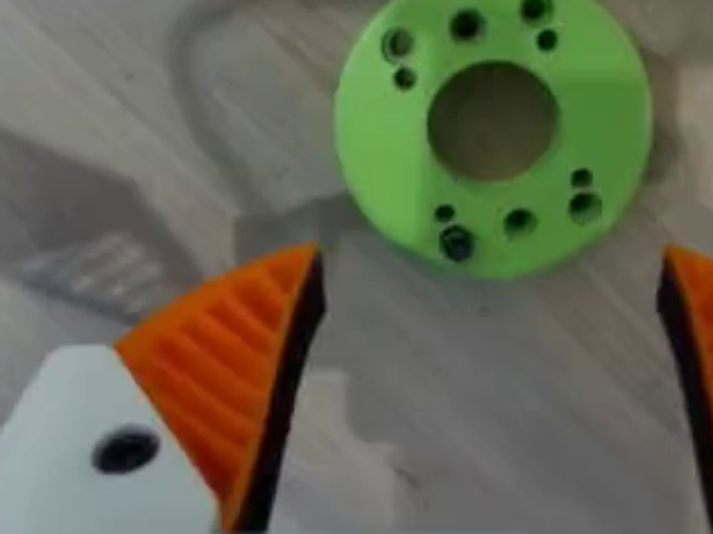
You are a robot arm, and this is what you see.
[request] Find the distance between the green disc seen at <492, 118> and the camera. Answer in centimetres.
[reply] 24.3
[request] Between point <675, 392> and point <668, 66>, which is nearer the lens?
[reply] point <668, 66>
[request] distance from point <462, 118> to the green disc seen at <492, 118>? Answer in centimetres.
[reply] 0.9
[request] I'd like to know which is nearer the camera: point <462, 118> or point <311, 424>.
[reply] point <462, 118>
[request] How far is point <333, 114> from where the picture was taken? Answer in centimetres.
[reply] 24.8
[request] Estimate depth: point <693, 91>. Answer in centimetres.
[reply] 23.5
